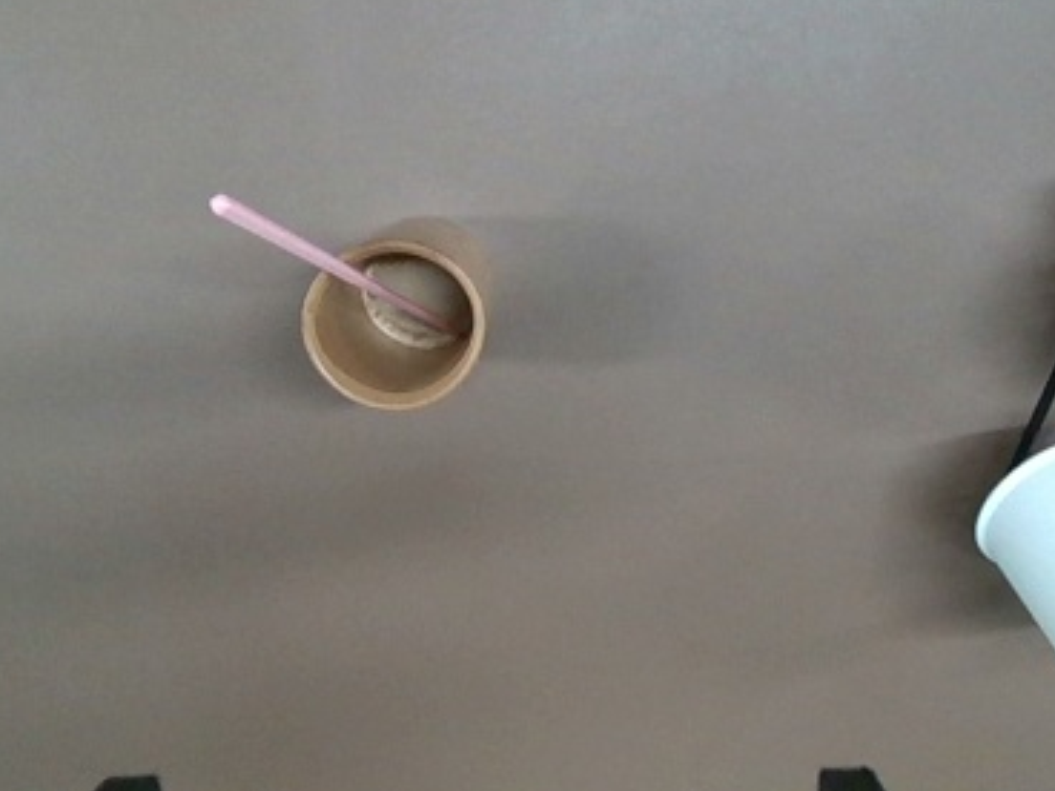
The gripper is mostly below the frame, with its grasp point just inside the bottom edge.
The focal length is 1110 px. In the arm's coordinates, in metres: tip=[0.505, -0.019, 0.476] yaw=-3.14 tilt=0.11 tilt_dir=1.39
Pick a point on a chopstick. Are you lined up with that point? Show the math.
Chopstick: pixel (322, 262)
Going straight down, the gripper lands at: (556, 300)
Error right in the picture ≈ -0.097 m
Error up in the picture ≈ 0.040 m
Picture right, in the arm's axes = (cos(yaw), sin(yaw)) = (cos(-3.14), sin(-3.14)) = (-1.000, -0.002)
Picture up, in the arm's axes = (-sin(yaw), cos(yaw)) = (0.002, -1.000)
Move = error right × picture right + error up × picture up = -0.097 × (-1.000, -0.002) + 0.040 × (0.002, -1.000) = (0.097, -0.040) m
Goal = tip + move = (0.505, -0.019) + (0.097, -0.040) = (0.602, -0.059) m
Length of the move = √(0.097² + (-0.040)²) = 0.105 m
Lined up (within 0.02 m)? 0.105 ≥ 0.02, so no
